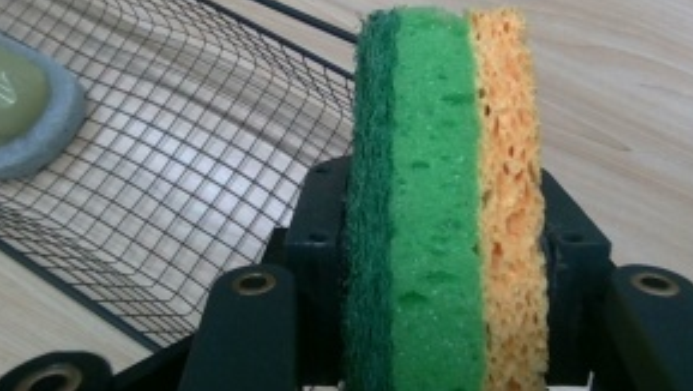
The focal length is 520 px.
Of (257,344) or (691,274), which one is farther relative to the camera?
(691,274)

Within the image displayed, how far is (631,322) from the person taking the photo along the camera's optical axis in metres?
0.063

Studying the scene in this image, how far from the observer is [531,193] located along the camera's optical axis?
7.0 cm

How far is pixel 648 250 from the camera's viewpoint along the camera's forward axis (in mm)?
279

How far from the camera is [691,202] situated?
286 mm

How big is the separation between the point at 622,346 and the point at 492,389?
1.7cm

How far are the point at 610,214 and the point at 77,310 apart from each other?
30.0cm

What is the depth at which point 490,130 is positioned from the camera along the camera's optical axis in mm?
72

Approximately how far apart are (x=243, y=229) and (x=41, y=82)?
0.482 ft

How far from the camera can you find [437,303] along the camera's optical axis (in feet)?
0.222

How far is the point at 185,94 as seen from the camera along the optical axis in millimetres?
333

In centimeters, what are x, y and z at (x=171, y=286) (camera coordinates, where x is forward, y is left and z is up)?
(29.6, 9.5, -4.9)

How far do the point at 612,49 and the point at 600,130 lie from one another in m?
0.061

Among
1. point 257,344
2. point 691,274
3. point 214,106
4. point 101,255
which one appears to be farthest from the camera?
point 214,106

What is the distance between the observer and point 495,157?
71mm

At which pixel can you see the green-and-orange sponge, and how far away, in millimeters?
(444, 226), 69 millimeters

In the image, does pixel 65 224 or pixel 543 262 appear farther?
pixel 65 224

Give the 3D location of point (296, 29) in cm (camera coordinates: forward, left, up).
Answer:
(34.2, 3.3, 11.0)
